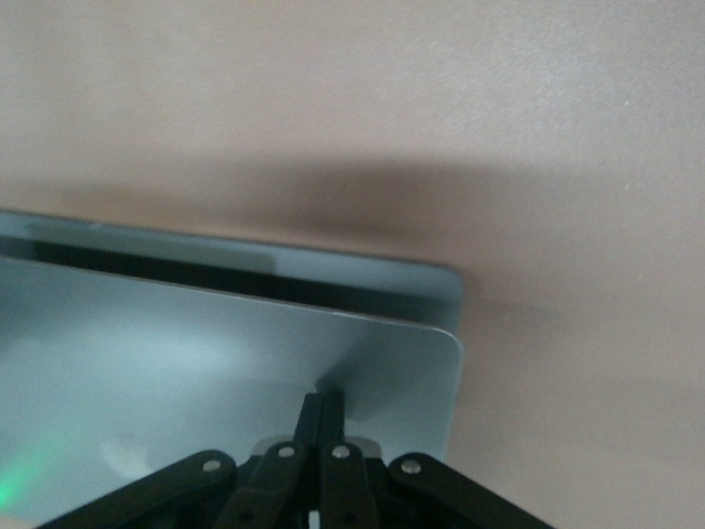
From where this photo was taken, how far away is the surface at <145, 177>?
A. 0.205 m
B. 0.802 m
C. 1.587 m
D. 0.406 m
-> A.
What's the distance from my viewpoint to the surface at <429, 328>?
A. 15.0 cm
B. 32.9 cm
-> A.
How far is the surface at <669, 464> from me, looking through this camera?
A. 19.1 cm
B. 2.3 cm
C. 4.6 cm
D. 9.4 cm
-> A.
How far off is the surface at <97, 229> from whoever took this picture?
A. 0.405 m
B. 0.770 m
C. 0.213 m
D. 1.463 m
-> C.
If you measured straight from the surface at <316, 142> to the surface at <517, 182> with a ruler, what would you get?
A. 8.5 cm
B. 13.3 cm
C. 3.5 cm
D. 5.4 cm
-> A.
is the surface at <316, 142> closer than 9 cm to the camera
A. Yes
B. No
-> B.
